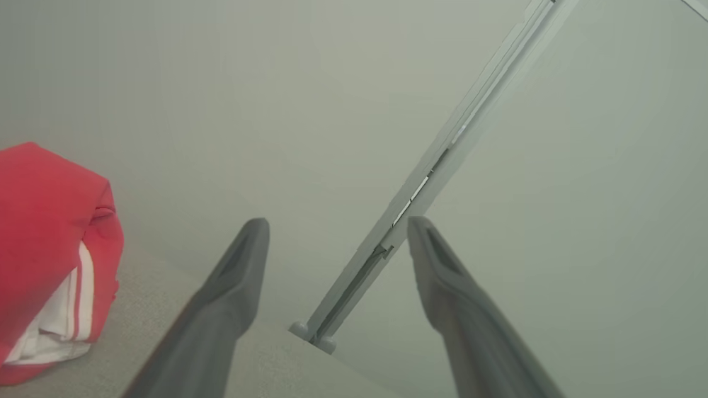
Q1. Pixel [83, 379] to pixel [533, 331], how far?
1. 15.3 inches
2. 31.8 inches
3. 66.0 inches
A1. 2

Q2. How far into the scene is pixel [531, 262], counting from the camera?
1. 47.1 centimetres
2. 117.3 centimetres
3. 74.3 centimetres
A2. 3

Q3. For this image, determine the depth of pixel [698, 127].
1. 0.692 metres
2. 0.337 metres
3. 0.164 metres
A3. 1

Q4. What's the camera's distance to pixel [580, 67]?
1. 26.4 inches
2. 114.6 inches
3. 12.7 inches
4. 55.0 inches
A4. 1

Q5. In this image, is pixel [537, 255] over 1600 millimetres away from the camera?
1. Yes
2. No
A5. 2

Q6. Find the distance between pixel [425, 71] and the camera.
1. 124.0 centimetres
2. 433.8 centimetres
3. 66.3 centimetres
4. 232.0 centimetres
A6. 3

